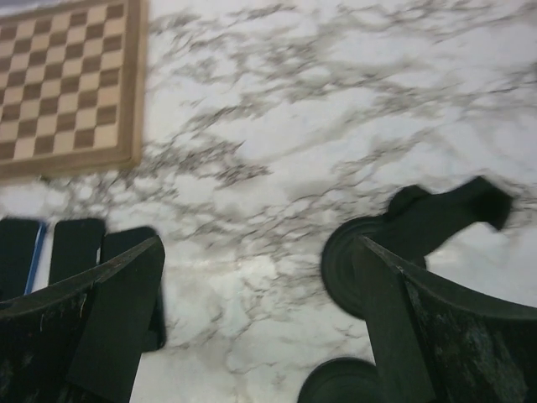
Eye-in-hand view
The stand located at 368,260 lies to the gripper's right.
